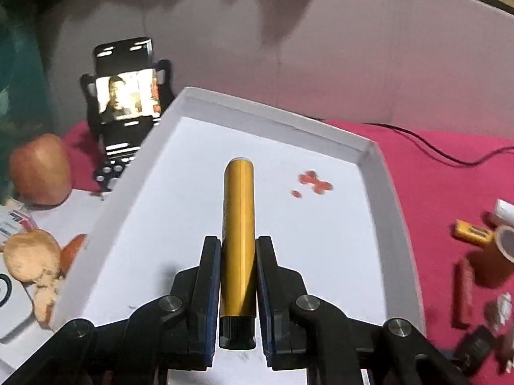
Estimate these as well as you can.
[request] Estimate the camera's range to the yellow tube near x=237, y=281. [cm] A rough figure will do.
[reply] 10cm
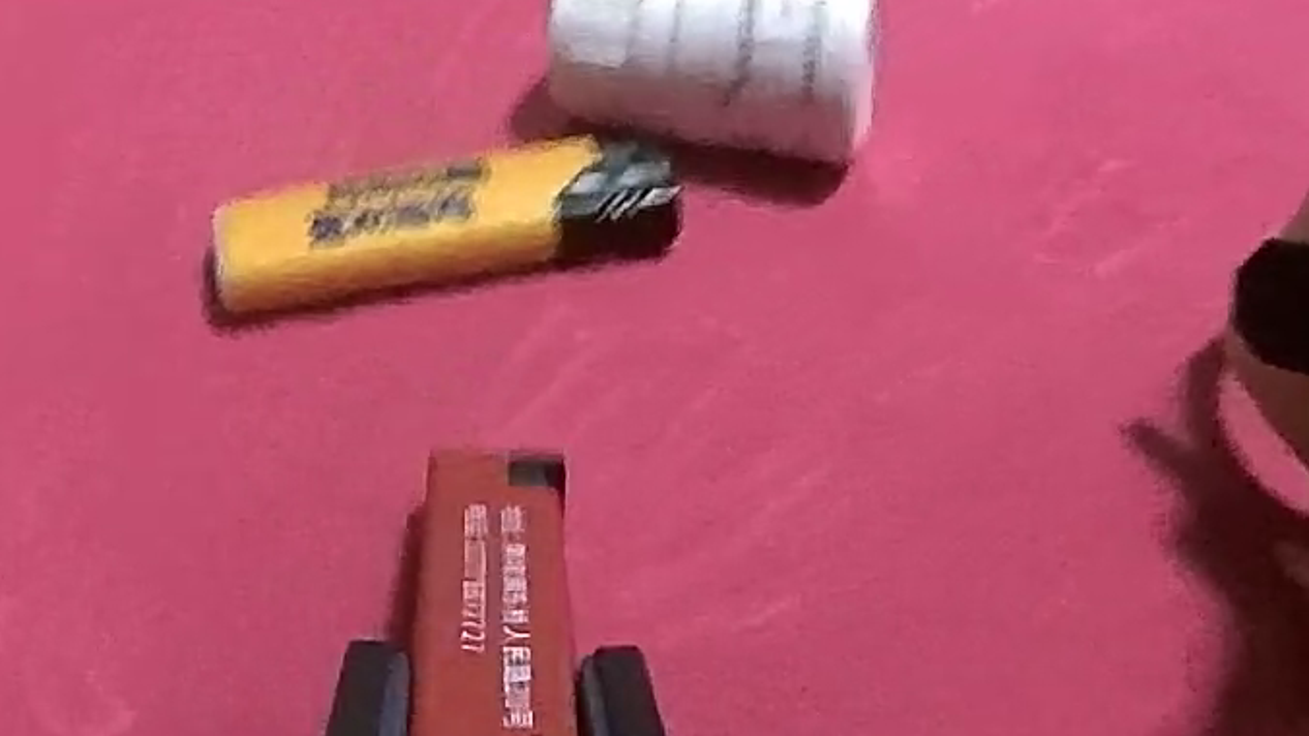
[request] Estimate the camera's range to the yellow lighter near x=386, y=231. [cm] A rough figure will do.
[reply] 20cm
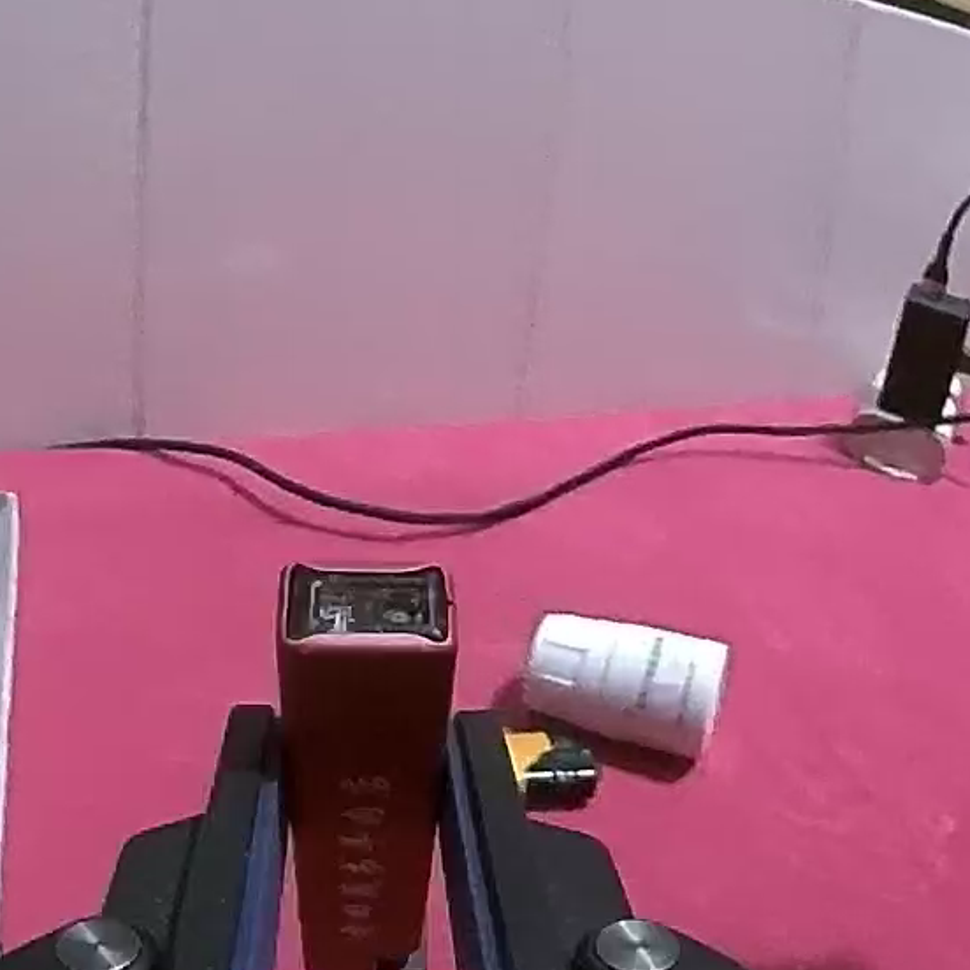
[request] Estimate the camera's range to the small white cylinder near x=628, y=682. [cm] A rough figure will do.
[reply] 32cm
